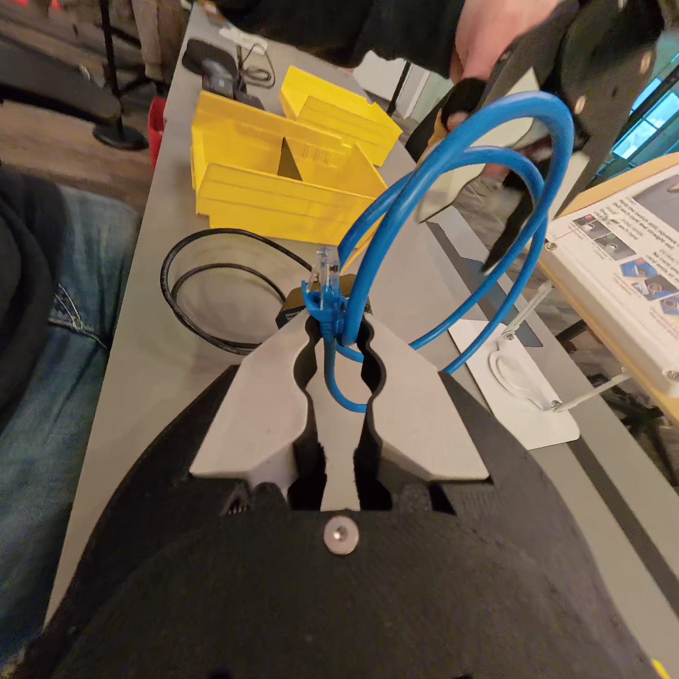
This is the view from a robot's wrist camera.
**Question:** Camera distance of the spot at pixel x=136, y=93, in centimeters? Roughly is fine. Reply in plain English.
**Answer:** The distance from the camera to the spot at pixel x=136, y=93 is 191 centimeters.

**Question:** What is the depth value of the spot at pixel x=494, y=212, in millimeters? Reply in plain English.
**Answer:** From the lens, the spot at pixel x=494, y=212 is about 3341 millimeters away.

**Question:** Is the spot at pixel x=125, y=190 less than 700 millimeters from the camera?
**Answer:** no

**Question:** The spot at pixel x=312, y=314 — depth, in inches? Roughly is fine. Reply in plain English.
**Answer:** The spot at pixel x=312, y=314 lies at roughly 5 inches from the camera.

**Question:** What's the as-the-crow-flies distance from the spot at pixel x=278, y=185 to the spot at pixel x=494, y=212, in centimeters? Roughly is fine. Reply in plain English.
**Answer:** The actual distance between the spot at pixel x=278, y=185 and the spot at pixel x=494, y=212 is close to 374 centimeters.

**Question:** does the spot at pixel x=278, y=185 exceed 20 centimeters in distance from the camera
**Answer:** yes

